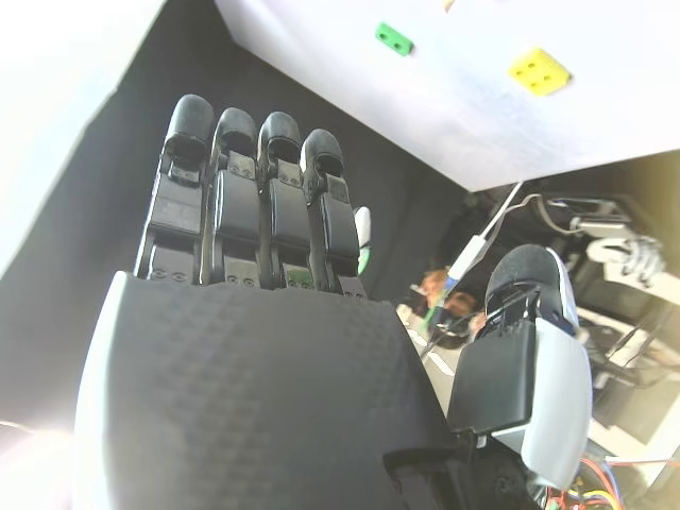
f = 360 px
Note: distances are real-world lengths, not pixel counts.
Estimate the distance that separates the spot at pixel 431,17 and the spot at pixel 499,36. Tell me briefly.
Best guess: 78 mm.
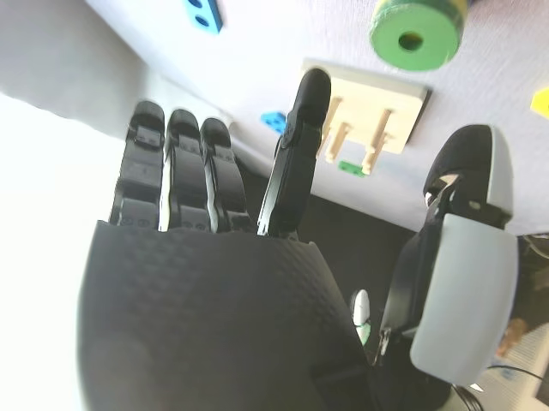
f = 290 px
Estimate the distance that separates the spot at pixel 426,163 and the spot at pixel 78,89. Tell me briefly.
Best guess: 450 mm.
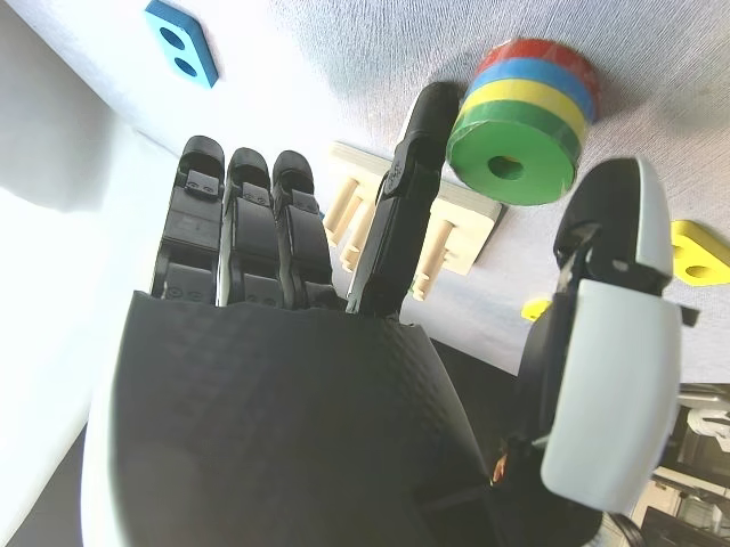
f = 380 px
Estimate the distance that separates the spot at pixel 319,479 and the spot at pixel 113,111. Tell me briefly.
Best guess: 413 mm.
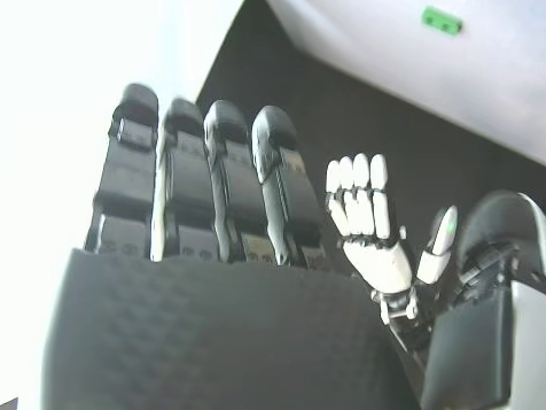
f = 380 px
Estimate the distance that separates the spot at pixel 340,37 and the spot at pixel 320,115. Tell me briefly.
Best guess: 223 mm.
